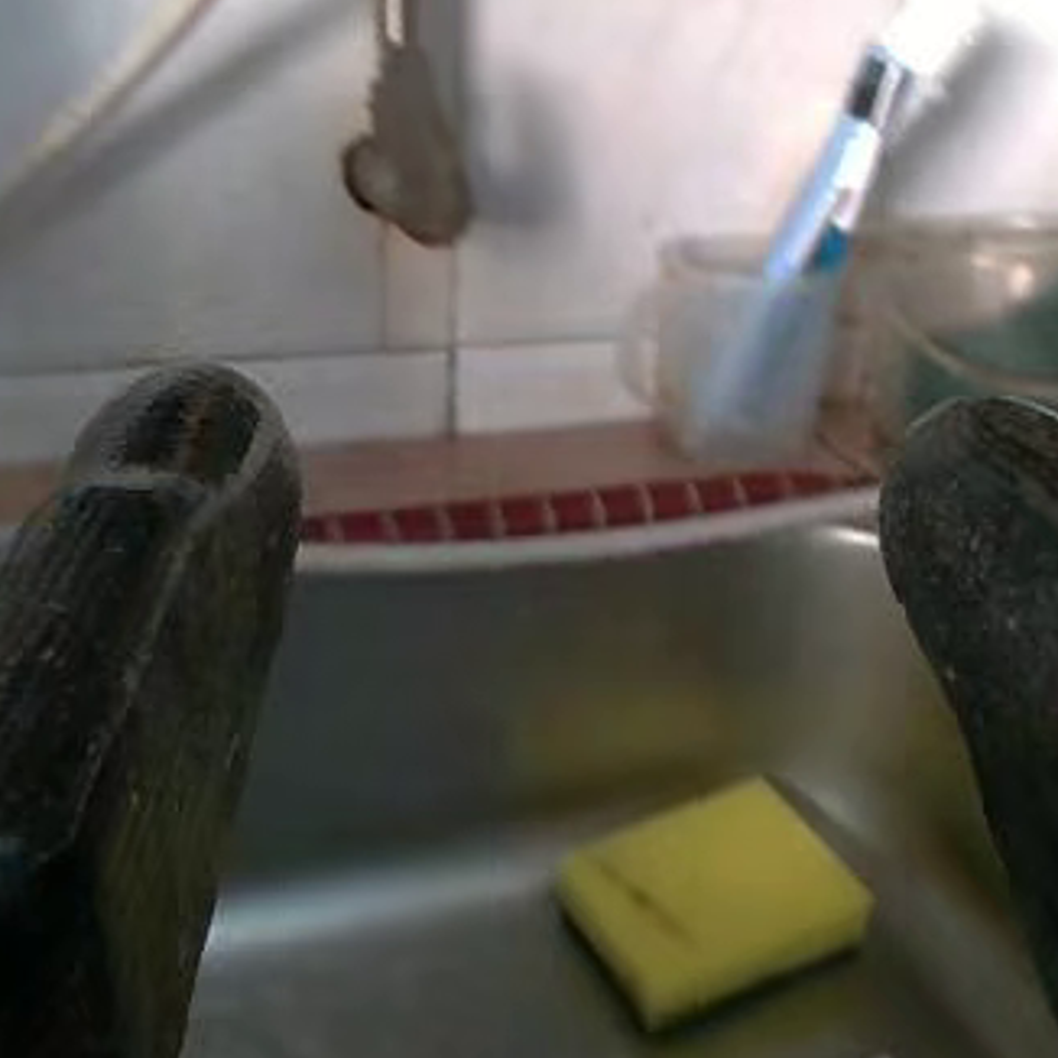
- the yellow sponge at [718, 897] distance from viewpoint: 0.461 meters.
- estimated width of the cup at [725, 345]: 0.082 meters.
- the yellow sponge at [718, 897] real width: 0.066 meters.
